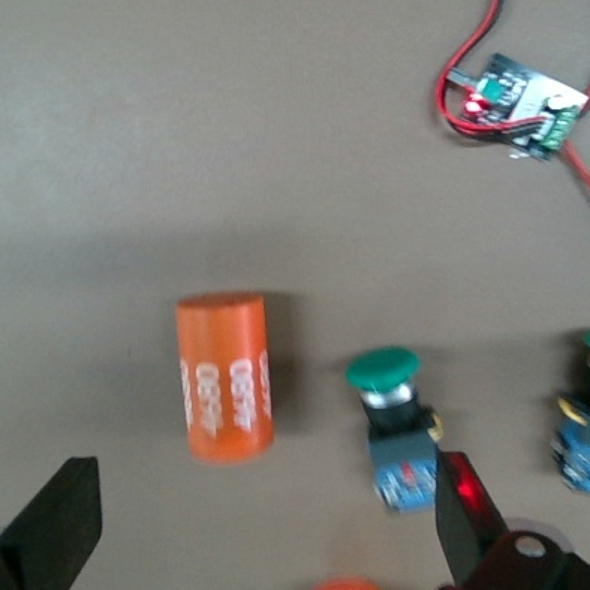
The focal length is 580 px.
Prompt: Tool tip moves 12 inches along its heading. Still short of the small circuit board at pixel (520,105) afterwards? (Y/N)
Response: N

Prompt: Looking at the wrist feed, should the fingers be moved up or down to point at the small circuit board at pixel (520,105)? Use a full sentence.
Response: To be aimed dead at the small circuit board at pixel (520,105), I should move in my camera view up.

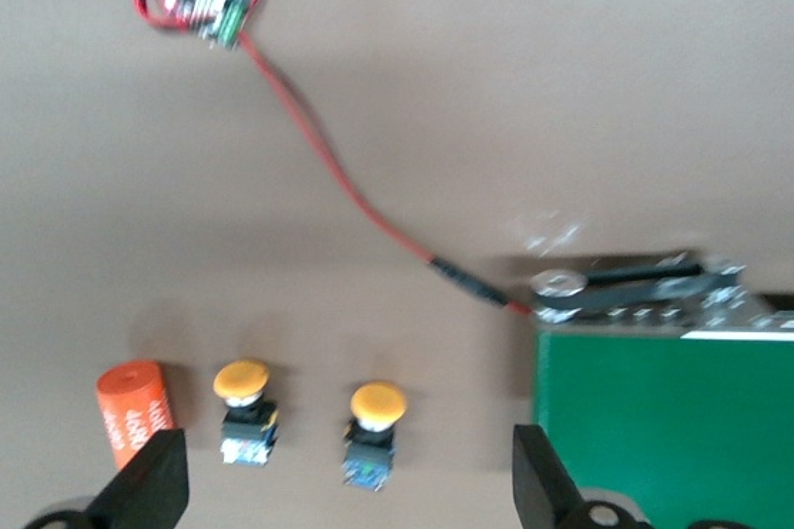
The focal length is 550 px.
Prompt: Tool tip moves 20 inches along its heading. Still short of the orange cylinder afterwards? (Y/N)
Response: N

